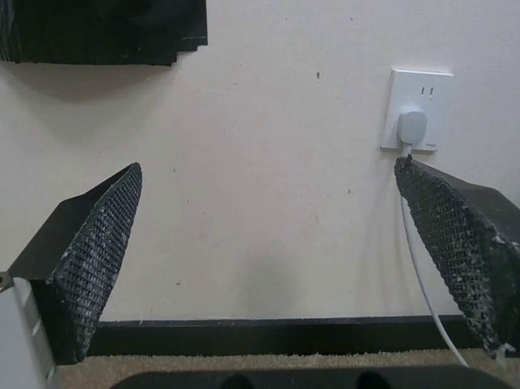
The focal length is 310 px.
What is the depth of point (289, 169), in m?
0.458
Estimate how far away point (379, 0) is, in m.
0.397
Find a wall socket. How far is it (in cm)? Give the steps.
Position in the image: (418, 105)
Endpoints: (388, 106), (446, 115)
Size in pixels = sqrt((446 - 388)^2 + (115 - 106)^2) = 59 px
Actual size: about 8.7 cm
Distance from the camera = focal length * actual size / size in pixels = 310 * 8.7 / 59 = 45.7 cm
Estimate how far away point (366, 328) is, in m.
0.526
